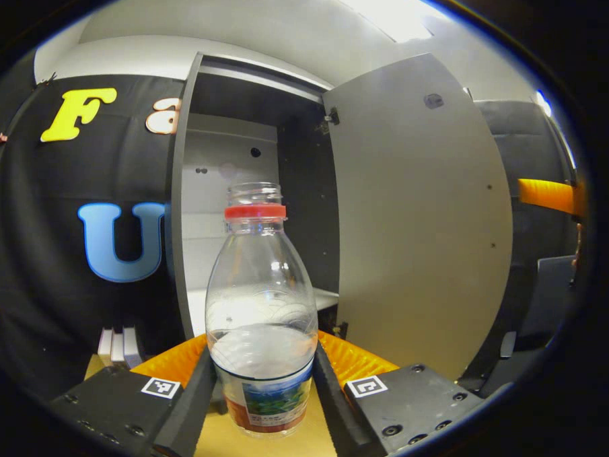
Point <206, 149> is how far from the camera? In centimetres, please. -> 55.9 centimetres
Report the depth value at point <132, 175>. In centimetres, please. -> 54.6 centimetres
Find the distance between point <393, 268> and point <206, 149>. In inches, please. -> 24.1 inches
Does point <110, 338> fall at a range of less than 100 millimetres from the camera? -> no
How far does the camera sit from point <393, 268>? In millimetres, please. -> 400 millimetres
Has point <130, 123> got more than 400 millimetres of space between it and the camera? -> yes
